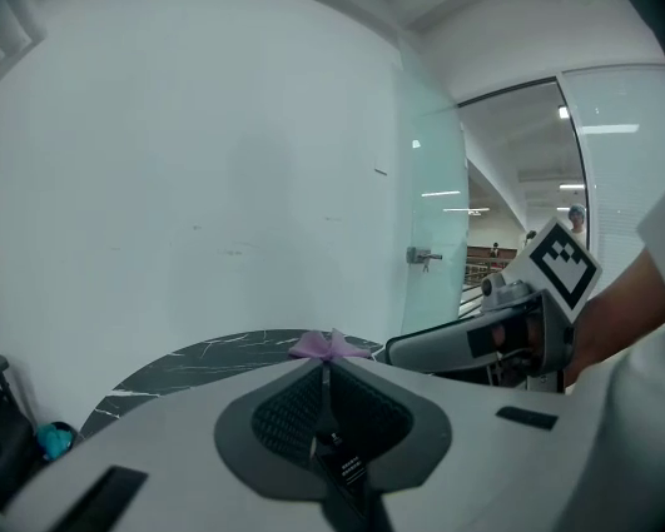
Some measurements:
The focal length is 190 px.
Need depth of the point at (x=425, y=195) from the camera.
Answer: 102.4 cm.
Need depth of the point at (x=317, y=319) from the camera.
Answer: 77.2 cm.
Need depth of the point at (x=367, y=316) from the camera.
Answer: 91.8 cm.
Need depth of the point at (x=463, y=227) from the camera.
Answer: 129.8 cm.
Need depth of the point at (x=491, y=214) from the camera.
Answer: 340.2 cm.
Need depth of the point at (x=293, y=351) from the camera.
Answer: 51.5 cm.
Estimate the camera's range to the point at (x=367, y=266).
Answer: 87.7 cm.
